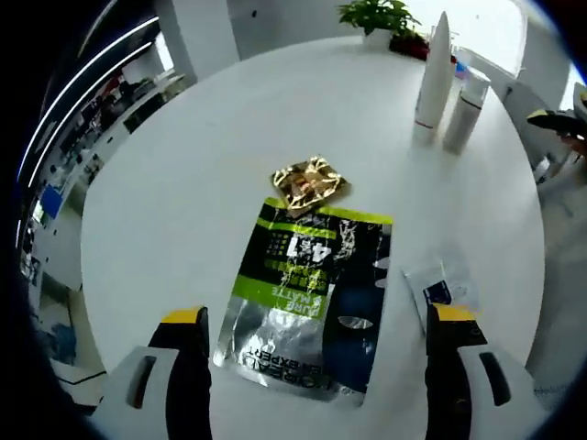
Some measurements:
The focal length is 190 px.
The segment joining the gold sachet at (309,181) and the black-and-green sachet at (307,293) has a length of 0.107 m.
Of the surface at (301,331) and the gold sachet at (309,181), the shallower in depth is the surface at (301,331).
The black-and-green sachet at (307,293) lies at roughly 0.137 m from the camera.
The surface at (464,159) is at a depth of 0.195 m.
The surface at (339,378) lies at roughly 0.105 m from the camera.
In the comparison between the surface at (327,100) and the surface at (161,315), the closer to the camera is the surface at (161,315).
